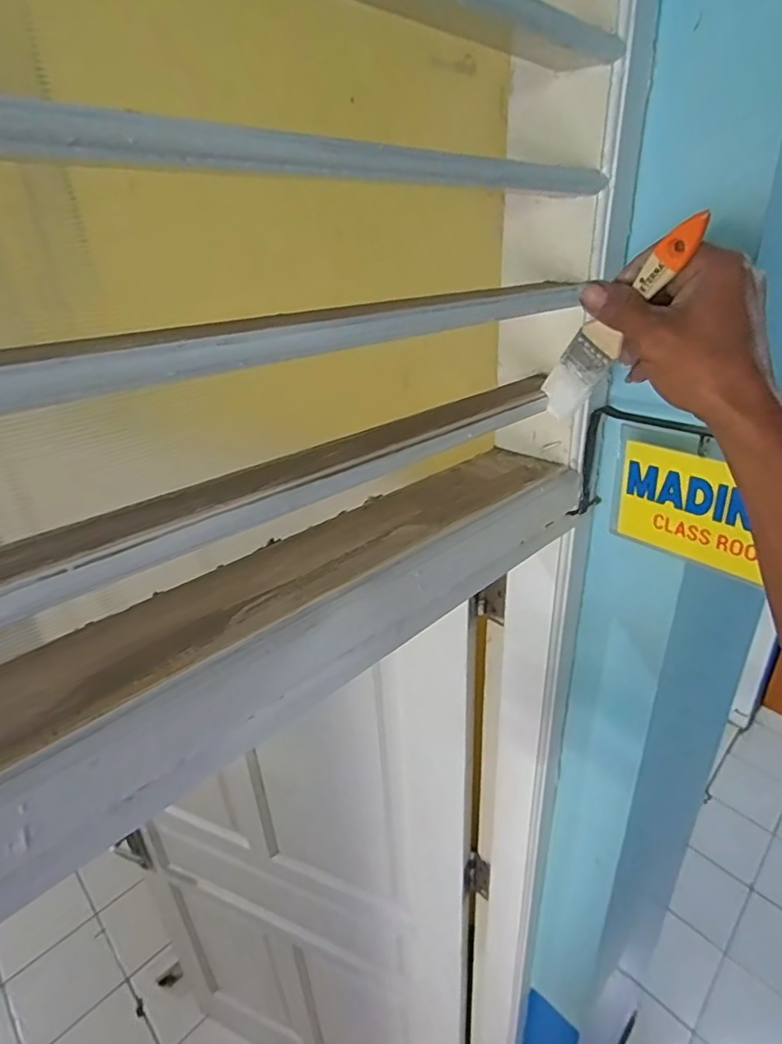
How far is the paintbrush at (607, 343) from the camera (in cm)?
39.0
